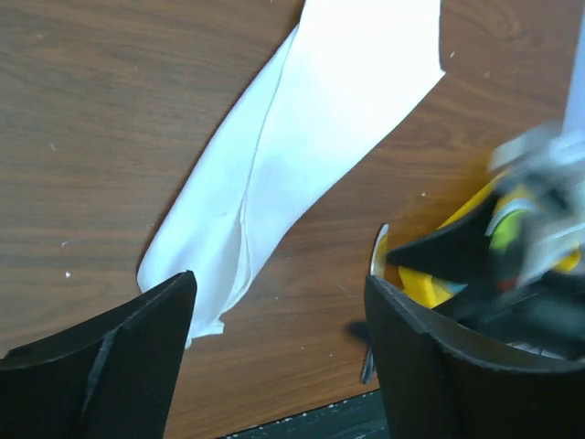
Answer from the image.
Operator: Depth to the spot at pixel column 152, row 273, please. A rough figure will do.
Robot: 0.33m
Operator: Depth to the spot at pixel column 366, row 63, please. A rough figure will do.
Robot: 0.41m
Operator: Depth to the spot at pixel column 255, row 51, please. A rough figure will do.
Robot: 0.34m
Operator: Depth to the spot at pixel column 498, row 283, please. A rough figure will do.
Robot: 0.20m
